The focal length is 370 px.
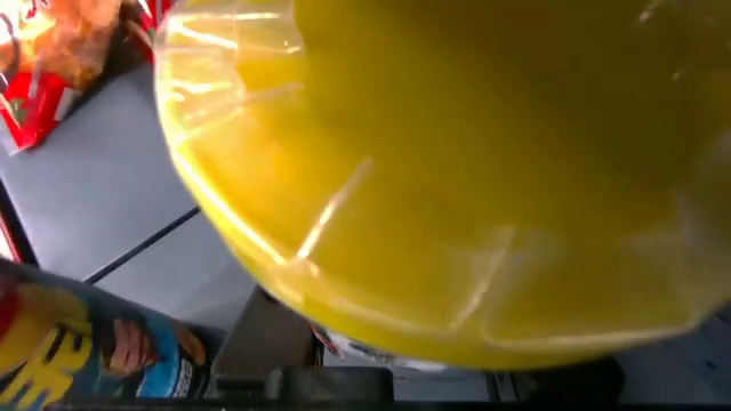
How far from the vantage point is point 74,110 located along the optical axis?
1.157 feet

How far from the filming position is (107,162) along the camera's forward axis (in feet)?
1.050

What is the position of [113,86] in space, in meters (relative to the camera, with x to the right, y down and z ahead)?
(-0.247, -0.118, 0.367)

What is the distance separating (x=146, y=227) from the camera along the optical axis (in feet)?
0.942

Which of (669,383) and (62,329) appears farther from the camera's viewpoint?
(669,383)

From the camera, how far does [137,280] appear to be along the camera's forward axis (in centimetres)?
26.5

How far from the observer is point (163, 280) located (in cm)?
26.4

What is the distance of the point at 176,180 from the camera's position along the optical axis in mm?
308

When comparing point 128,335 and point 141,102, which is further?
point 141,102

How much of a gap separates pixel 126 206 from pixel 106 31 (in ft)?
0.521

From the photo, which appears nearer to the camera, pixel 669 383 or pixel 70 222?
pixel 669 383

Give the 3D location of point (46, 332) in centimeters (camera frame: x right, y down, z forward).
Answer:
(-10.8, 4.3, 12.8)

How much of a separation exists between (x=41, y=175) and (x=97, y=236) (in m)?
0.090

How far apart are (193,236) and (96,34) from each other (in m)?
0.204

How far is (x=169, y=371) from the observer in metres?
0.193

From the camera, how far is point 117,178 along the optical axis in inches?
12.26

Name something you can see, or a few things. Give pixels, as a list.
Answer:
- can (458,171)

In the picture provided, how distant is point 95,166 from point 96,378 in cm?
23.5
